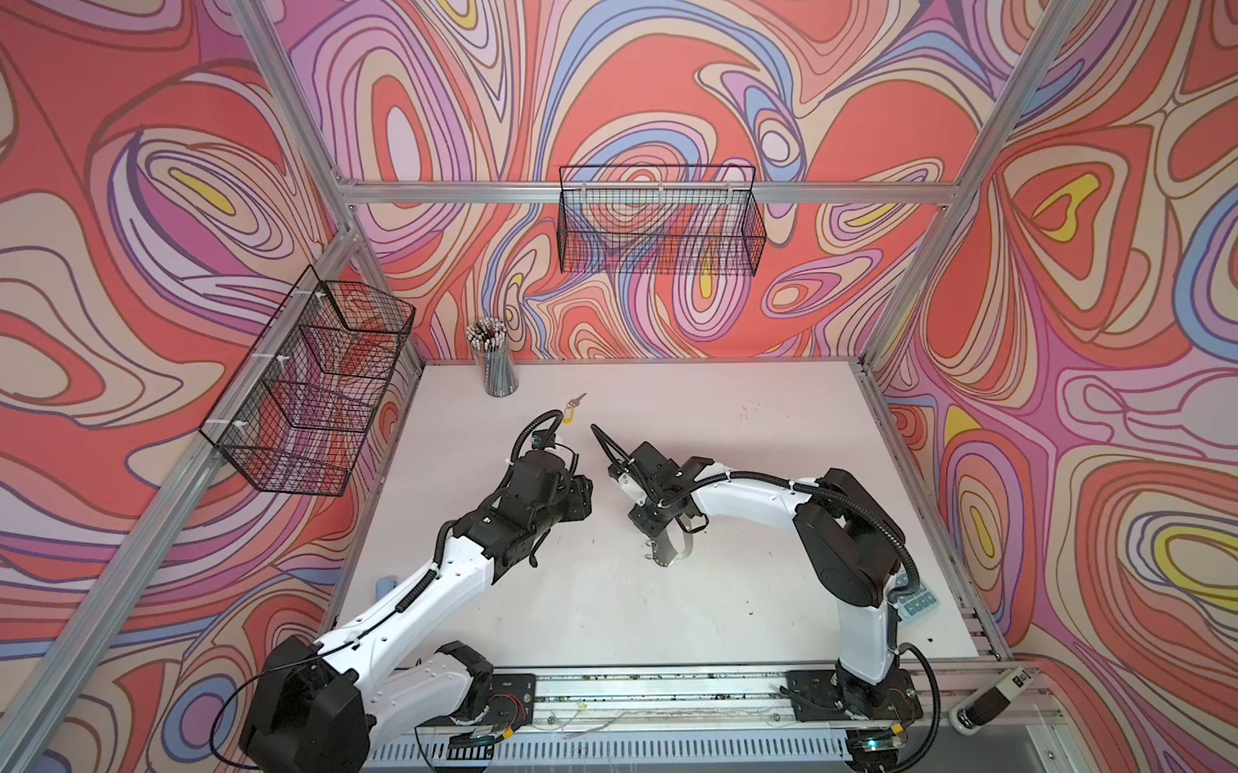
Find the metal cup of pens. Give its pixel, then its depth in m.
(489, 339), 1.036 m
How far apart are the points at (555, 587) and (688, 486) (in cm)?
36.8
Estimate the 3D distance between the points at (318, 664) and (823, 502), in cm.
54.0
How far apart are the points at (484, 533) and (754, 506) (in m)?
0.34
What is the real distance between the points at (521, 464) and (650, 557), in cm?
39.9
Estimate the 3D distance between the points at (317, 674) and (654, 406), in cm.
83.7
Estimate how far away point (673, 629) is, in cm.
82.4
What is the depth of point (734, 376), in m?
1.23
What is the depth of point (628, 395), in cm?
117.3
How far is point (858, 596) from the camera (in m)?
0.51
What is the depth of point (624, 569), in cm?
88.9
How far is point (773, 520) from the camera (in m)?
0.58
